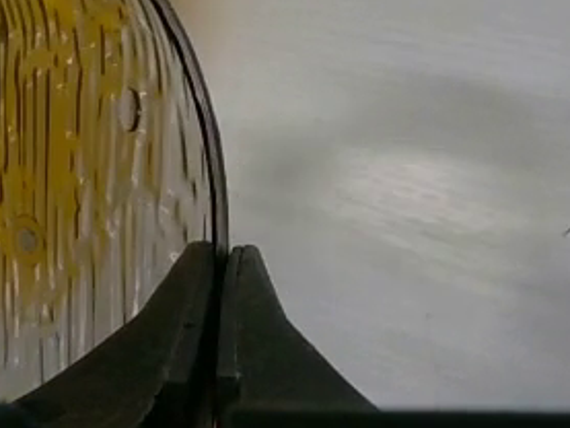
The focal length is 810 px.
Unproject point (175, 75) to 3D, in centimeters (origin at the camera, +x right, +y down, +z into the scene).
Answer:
(-2.2, -2.8, 16.1)

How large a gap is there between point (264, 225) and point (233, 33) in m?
0.080

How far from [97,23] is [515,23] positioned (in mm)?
166

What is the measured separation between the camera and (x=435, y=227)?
0.943ft

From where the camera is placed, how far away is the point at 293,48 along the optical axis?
1.036 ft

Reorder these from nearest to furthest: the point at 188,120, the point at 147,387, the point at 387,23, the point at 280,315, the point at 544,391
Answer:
the point at 147,387, the point at 280,315, the point at 188,120, the point at 544,391, the point at 387,23

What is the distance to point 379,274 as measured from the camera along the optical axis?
0.296 m

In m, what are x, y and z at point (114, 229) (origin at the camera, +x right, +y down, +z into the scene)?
(-0.036, 0.003, 0.168)

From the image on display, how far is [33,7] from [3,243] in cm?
5.2

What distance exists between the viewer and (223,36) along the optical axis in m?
0.330

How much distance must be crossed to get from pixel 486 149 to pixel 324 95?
6.5 centimetres

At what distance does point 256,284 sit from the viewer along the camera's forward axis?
119 millimetres

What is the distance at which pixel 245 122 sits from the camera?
1.060ft

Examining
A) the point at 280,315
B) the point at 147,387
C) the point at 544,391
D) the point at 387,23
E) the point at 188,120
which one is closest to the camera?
the point at 147,387

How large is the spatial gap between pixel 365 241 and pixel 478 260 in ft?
0.136

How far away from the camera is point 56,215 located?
0.172 m

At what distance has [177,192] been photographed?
0.534 ft

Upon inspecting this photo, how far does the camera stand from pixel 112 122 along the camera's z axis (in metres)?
0.166

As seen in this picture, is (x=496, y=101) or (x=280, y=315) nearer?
(x=280, y=315)

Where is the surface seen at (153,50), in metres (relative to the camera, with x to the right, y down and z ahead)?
(-0.027, -0.033, 0.162)

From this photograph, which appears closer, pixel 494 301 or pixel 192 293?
pixel 192 293

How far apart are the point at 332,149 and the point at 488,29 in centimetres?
7.1

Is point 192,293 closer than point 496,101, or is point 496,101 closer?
point 192,293
